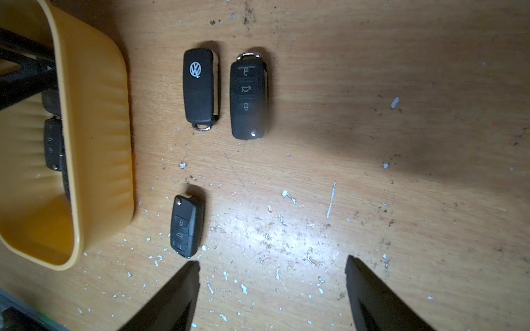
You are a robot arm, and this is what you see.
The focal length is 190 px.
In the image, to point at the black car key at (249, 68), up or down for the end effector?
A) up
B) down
A
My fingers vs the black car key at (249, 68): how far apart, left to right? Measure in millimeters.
17 mm to the left
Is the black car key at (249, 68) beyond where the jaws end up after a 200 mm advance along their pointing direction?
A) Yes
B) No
B
